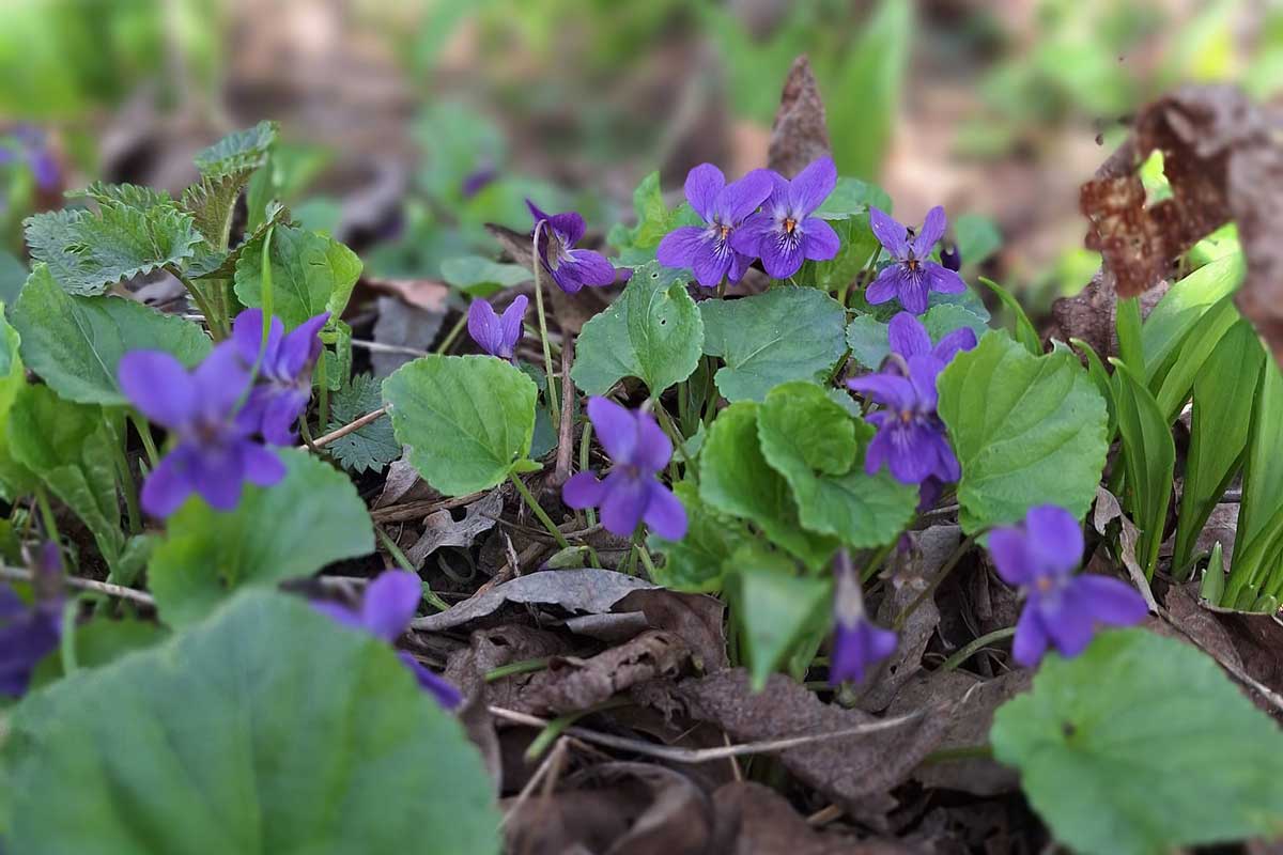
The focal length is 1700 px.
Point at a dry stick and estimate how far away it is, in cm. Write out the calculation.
Pixel: (707, 752)
Edge pixels: (492, 714), (938, 711)
Size in the image = √((938 − 492)² + (714 − 711)²) = 446 px
Physical size ≈ 6.4 cm
Distance = focal length × physical size ÷ size in the image = 1700 × 6.4 ÷ 446 = 24.4 cm
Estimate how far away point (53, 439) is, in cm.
24.8
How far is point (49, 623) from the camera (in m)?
0.218
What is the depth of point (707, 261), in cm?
27.2
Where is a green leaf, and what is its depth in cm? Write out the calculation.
Pixel: (252, 544)
Edge pixels: (153, 585), (358, 495)
Size in the image = √((358 − 153)² + (585 − 495)²) = 224 px
Physical size ≈ 3.0 cm
Distance = focal length × physical size ÷ size in the image = 1700 × 3.0 ÷ 224 = 22.8 cm
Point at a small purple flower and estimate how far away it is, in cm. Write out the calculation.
Pixel: (198, 429)
Edge pixels: (165, 353), (231, 508)
Size in the image = √((231 − 165)² + (508 − 353)²) = 168 px
Physical size ≈ 2.1 cm
Distance = focal length × physical size ÷ size in the image = 1700 × 2.1 ÷ 168 = 21.2 cm
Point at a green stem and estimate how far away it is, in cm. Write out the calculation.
Pixel: (539, 512)
Edge pixels: (509, 471), (567, 547)
Size in the image = √((567 − 509)² + (547 − 471)²) = 96 px
Physical size ≈ 1.5 cm
Distance = focal length × physical size ÷ size in the image = 1700 × 1.5 ÷ 96 = 26.6 cm
